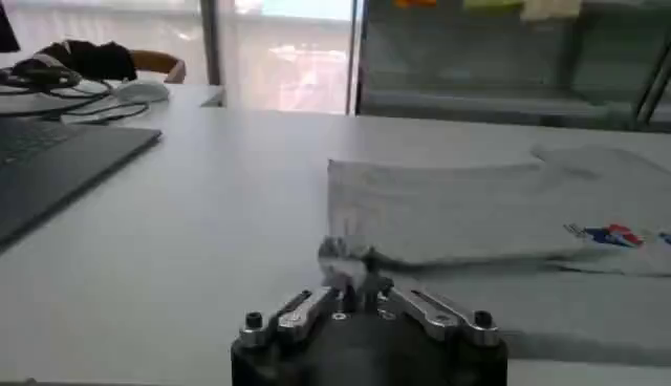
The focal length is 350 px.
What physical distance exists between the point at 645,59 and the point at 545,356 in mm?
1557

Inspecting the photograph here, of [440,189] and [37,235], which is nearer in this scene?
[37,235]

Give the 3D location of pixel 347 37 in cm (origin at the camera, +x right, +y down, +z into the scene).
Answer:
(5.2, -76.2, 164.3)

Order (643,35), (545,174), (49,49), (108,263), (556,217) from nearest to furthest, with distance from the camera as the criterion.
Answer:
(108,263), (556,217), (545,174), (643,35), (49,49)

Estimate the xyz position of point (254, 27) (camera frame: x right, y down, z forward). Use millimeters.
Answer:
(-398, -818, 1662)

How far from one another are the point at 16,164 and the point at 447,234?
48.6 centimetres

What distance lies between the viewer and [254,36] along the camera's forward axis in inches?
66.08

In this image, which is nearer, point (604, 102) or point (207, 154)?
point (207, 154)

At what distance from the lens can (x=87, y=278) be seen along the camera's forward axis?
261mm

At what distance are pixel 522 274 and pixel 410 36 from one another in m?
1.392

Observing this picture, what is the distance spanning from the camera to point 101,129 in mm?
505

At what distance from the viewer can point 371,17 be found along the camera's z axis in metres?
1.428

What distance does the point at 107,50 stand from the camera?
1.503 meters

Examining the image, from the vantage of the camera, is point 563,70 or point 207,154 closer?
point 207,154

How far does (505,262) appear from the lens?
1.012ft

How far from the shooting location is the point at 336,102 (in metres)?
1.792

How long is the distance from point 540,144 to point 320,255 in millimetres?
525

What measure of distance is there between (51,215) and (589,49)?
5.860 ft

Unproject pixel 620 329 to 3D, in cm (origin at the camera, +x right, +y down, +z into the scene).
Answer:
(20.3, 9.5, 24.6)

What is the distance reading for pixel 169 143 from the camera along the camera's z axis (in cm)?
51.8

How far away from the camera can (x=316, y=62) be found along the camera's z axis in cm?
171.0

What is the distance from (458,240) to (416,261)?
6.2 cm

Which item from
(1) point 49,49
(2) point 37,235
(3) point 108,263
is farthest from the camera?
(1) point 49,49
